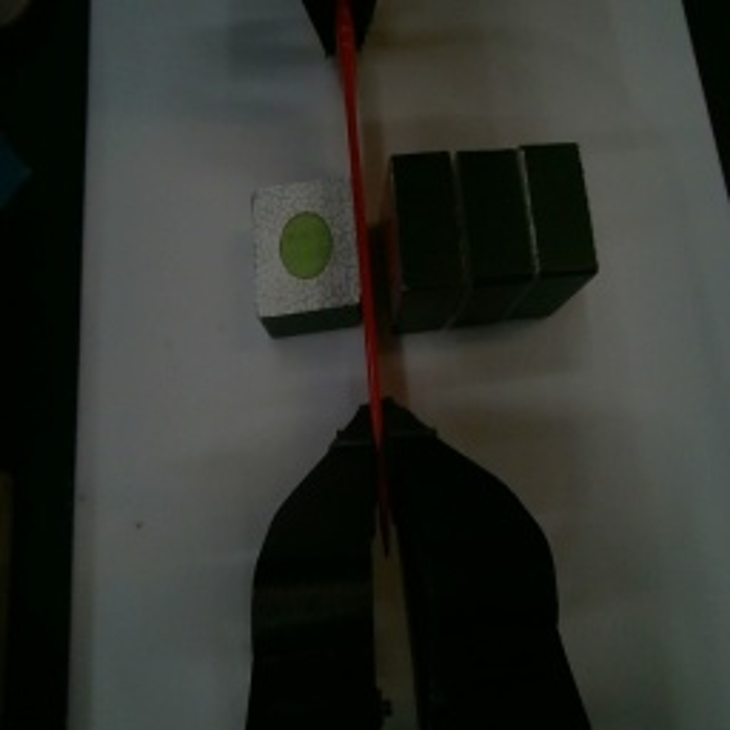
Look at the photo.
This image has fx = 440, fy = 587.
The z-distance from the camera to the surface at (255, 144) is 0.164m.
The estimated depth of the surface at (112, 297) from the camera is 0.155m.
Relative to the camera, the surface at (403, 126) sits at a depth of 0.169m.
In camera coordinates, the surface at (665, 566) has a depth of 0.156m.
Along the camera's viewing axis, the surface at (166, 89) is 0.165m out.
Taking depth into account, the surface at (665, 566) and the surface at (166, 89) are 0.226m apart.
